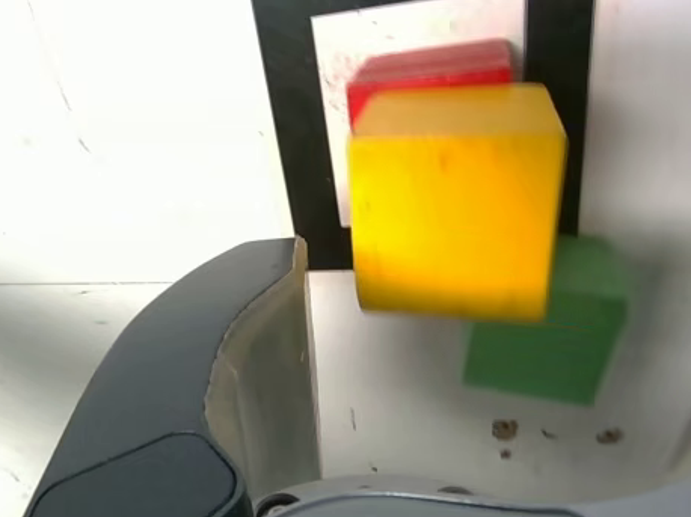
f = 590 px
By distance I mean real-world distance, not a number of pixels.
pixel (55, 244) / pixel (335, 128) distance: 0.13 metres
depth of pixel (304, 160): 0.21 metres
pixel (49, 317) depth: 0.27 metres
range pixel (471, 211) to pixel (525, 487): 0.18 metres
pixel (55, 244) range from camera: 0.25 metres
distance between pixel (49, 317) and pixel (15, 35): 0.13 metres
